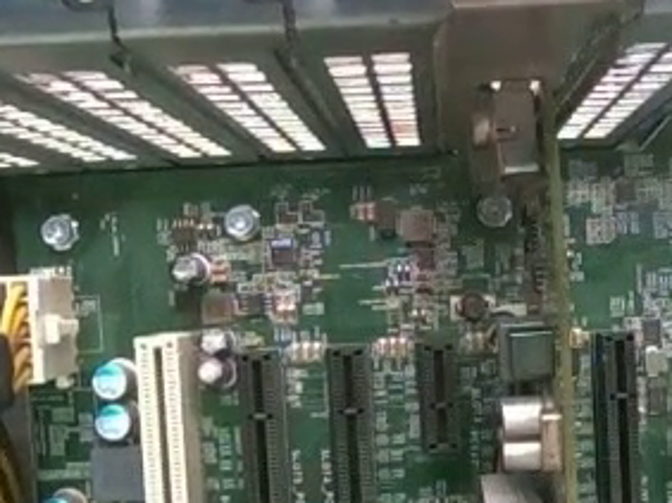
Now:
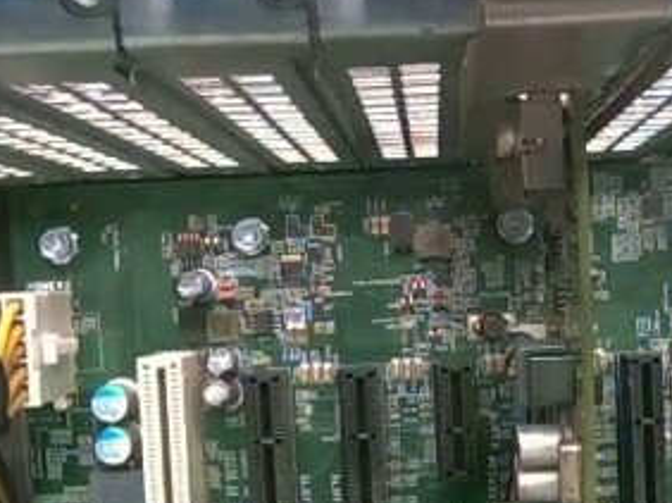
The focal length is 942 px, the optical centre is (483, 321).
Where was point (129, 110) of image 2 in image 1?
[125, 99]
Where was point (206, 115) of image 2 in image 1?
[196, 104]
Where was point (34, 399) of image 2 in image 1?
[38, 376]
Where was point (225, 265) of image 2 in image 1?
[218, 250]
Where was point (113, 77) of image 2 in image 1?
[109, 67]
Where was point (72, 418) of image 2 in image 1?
[74, 396]
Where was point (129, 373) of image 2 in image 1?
[128, 353]
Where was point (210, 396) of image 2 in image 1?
[205, 374]
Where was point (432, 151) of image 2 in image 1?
[413, 140]
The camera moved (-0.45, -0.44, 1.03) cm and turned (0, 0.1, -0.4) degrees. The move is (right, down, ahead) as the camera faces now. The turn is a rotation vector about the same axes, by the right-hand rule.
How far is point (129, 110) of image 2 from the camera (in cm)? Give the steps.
Same point in image 1: (125, 99)
Lens distortion: small
With the camera's turn undone = (125, 99) rotated by (0, -0.1, 0.4) degrees = (125, 96)
Shift in y = 96 - 110 = -14 px
Pixels from centre = 96 - 321 = -225 px
Depth = (focal length * move down - pixels from centre * move ahead) / shift = (942 * (-0.44) - (-225) * 1.03) / (-14) = (-414.48 - (-231.75)) / (-14) = -182.73 / (-14) = 13.1 cm
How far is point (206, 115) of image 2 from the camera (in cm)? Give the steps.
Same point in image 1: (196, 104)
Lens distortion: small
With the camera's turn undone = (196, 104) rotated by (0, -0.1, 0.4) degrees = (196, 102)
Shift in y = 102 - 115 = -13 px
Pixels from centre = 102 - 321 = -219 px
Depth = (focal length * move down - pixels from centre * move ahead) / shift = (942 * (-0.44) - (-219) * 1.03) / (-13) = (-414.48 - (-225.57)) / (-13) = -188.91 / (-13) = 14.5 cm
